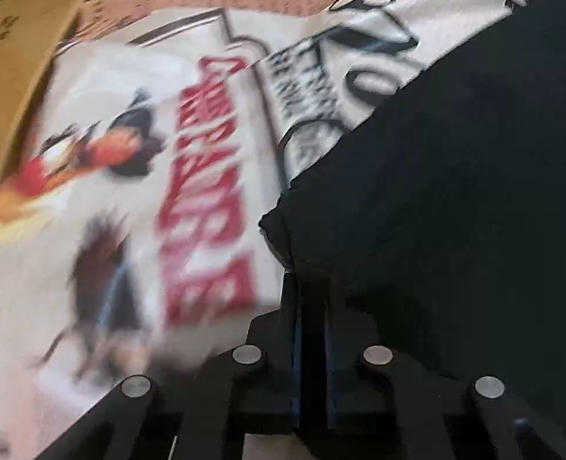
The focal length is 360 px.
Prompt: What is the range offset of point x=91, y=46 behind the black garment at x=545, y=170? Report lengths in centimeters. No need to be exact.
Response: 12

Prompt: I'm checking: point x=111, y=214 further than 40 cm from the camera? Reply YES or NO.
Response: NO

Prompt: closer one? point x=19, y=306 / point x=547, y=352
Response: point x=547, y=352

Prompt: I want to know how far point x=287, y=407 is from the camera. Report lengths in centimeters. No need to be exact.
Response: 7

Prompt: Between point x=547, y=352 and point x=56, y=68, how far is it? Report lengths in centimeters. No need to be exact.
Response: 34

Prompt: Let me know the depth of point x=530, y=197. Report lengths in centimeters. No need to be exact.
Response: 10

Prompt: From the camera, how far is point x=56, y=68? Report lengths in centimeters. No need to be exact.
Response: 22

